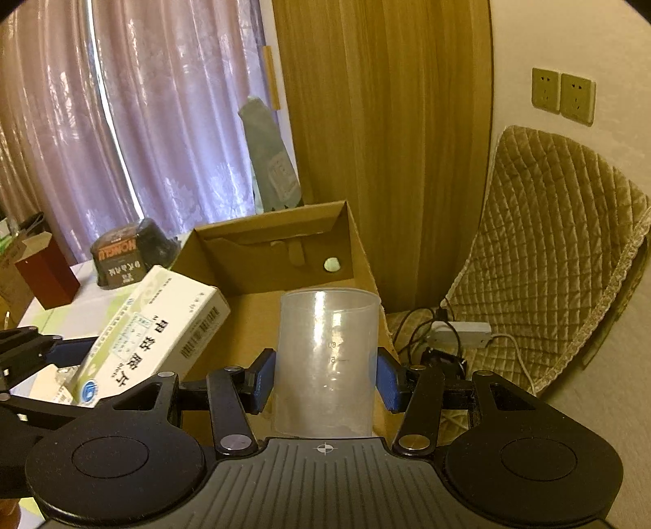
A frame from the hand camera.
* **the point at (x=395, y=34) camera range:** 0.455m
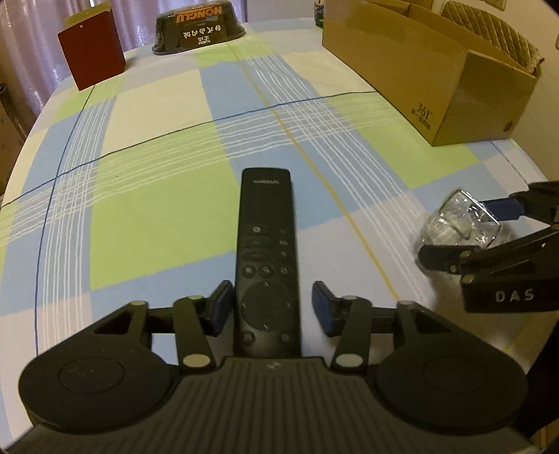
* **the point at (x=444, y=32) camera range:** 0.164m
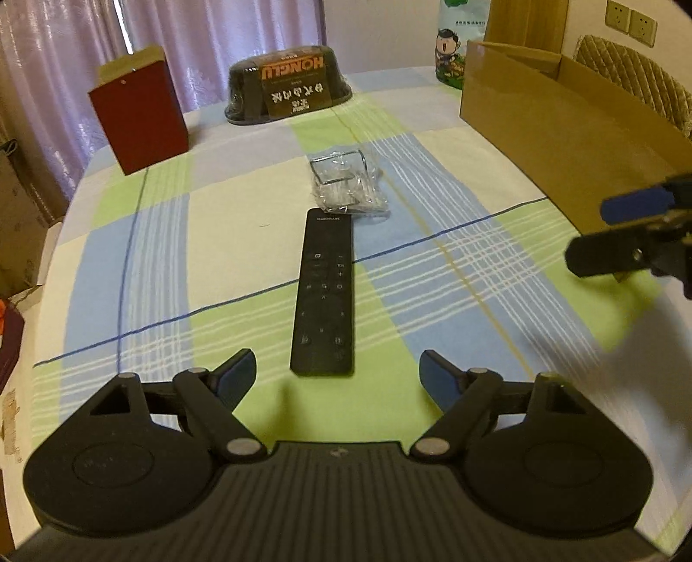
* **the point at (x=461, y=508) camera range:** 0.042m
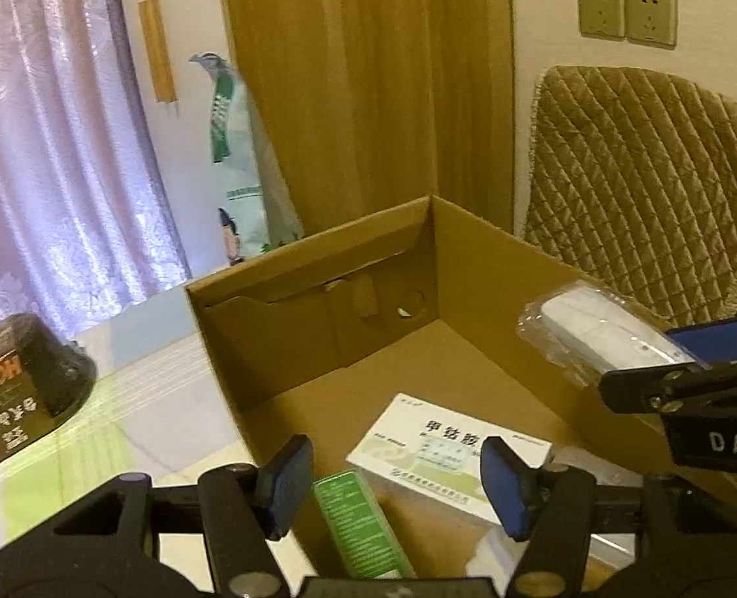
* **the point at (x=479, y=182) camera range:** 0.846m
